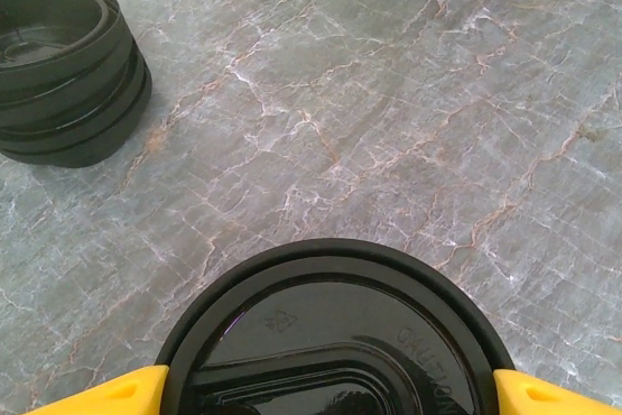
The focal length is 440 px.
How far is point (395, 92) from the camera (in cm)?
23.3
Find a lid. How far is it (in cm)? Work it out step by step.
Pixel: (332, 366)
Endpoints: (169, 371), (491, 371)
Size in the image = 491 - 169 = 322 px
Real size: about 6.6 cm
Depth = focal length * real size / size in the image = 440 * 6.6 / 322 = 9.0 cm
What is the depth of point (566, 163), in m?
0.214
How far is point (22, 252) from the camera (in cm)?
20.7
